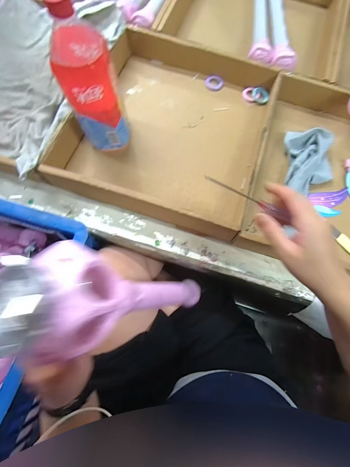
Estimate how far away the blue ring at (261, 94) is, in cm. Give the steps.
Edge pixels: (251, 96), (269, 96)
Physical size ≈ 3.9 cm
Apparent size = 269 - 251 = 18 px
Focal length ≈ 230 px
Distance from the camera = focal length * physical size / apparent size = 230 * 3.9 / 18 = 49.8 cm
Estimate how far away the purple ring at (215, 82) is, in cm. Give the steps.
Edge pixels: (204, 83), (223, 83)
Physical size ≈ 4.3 cm
Apparent size = 223 - 204 = 19 px
Distance from the camera = focal length * physical size / apparent size = 230 * 4.3 / 19 = 52.1 cm
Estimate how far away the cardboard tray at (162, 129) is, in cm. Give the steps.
Edge pixels: (40, 161), (241, 226)
Physical size ≈ 40.4 cm
Apparent size = sqrt((241 - 40)^2 + (226 - 161)^2) = 211 px
Distance from the camera = focal length * physical size / apparent size = 230 * 40.4 / 211 = 44.0 cm
